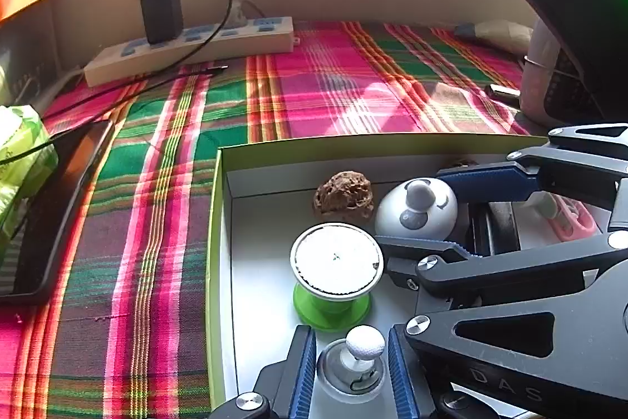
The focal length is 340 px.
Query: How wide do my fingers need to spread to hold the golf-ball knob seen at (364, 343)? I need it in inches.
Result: Probably around 0.5 in.
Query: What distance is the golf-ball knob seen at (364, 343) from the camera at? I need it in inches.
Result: 4.1 in or so.
